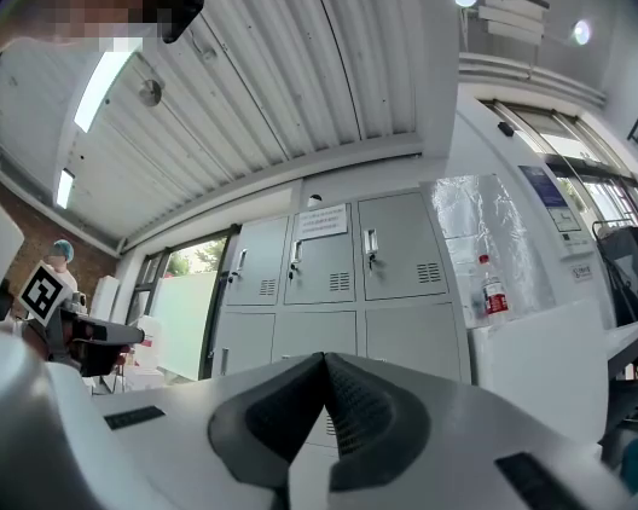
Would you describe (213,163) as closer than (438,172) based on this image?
No

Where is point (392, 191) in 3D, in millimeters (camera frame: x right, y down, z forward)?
(305, -269, 718)

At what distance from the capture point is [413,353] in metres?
0.43

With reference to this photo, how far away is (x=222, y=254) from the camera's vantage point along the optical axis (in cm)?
197.9

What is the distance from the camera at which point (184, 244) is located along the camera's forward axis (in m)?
2.61

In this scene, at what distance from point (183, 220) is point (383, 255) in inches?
110.27

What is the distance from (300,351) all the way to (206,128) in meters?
1.99

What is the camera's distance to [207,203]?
6.592ft

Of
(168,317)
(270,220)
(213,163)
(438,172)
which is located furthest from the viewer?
(168,317)

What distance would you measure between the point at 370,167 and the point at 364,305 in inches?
53.93

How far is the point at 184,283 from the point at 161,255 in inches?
47.05

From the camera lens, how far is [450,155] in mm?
1278

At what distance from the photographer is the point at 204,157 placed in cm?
165.6

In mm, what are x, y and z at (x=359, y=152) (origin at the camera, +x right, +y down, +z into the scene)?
(343, -883, 1451)

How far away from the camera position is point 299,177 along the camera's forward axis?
1.69 meters

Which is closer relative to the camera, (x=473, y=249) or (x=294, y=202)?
(x=473, y=249)

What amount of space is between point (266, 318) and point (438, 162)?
1692mm

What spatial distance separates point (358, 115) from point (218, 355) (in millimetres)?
1874

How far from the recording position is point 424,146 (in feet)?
4.15

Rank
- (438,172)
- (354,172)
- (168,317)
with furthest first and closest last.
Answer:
(168,317) > (354,172) > (438,172)

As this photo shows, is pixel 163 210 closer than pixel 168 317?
No

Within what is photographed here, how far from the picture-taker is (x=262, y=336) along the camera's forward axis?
0.61 meters

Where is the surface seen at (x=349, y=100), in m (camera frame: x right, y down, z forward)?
(0.238, -1.238, 1.218)
